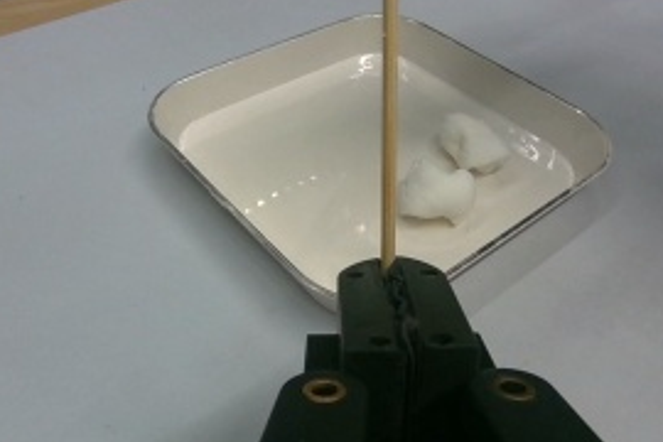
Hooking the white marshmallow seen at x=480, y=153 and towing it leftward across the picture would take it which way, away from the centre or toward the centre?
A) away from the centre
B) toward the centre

B

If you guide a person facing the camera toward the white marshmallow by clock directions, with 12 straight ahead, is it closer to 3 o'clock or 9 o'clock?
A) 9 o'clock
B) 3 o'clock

A

